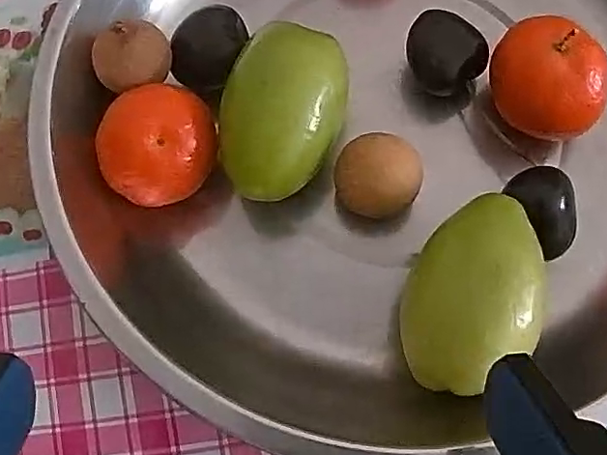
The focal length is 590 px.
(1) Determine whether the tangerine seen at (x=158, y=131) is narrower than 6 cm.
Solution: yes
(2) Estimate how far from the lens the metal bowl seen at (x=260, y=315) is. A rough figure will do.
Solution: around 17 cm
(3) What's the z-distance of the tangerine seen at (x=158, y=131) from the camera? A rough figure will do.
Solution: around 17 cm
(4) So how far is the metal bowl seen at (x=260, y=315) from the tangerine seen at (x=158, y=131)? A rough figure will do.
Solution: around 6 cm
